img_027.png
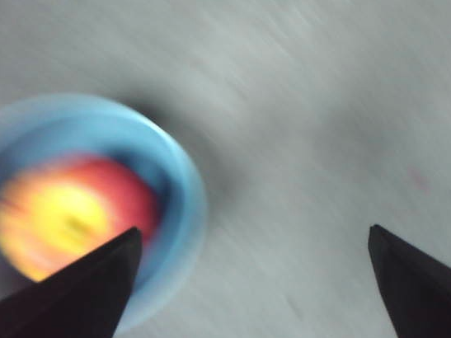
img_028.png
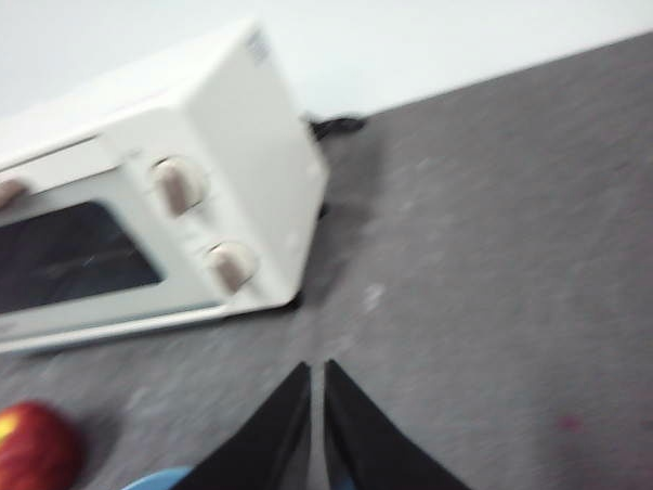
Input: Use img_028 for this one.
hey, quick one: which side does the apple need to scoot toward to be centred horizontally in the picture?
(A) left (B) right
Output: B
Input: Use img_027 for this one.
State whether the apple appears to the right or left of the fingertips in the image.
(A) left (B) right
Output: A
